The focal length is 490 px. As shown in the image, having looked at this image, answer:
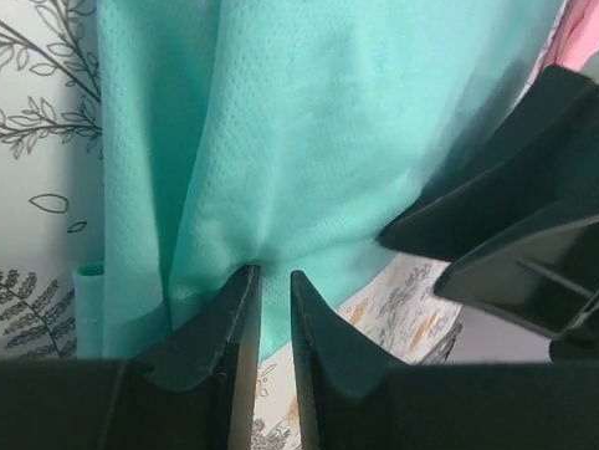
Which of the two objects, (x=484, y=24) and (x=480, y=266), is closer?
(x=480, y=266)

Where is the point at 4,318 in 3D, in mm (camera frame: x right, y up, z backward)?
(-60, -19, -96)

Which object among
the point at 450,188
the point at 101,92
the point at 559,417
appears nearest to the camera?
the point at 559,417

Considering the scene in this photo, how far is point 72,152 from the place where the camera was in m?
0.094

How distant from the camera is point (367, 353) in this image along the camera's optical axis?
8.3 centimetres

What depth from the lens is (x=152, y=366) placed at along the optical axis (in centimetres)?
7.4

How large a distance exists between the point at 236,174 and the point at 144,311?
0.127 feet

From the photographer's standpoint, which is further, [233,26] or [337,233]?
[337,233]

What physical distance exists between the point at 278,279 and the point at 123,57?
0.289 feet

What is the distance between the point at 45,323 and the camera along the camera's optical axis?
106mm

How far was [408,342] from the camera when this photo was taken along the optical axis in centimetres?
48.2

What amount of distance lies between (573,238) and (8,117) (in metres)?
0.198

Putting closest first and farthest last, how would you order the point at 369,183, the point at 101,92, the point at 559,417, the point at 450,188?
1. the point at 559,417
2. the point at 101,92
3. the point at 369,183
4. the point at 450,188

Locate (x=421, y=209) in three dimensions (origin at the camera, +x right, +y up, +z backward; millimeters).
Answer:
(47, 6, -191)

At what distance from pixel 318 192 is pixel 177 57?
0.061 metres

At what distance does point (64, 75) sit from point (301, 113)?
55 millimetres

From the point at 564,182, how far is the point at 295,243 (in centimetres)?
13.5

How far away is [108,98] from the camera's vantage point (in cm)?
8.8

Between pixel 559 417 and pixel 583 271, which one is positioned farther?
pixel 583 271

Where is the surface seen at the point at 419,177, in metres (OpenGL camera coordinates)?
(0.047, 0.019, -0.193)

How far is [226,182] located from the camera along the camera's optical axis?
0.362 feet

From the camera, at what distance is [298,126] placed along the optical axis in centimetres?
12.1

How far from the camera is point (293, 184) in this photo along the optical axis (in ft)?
0.439
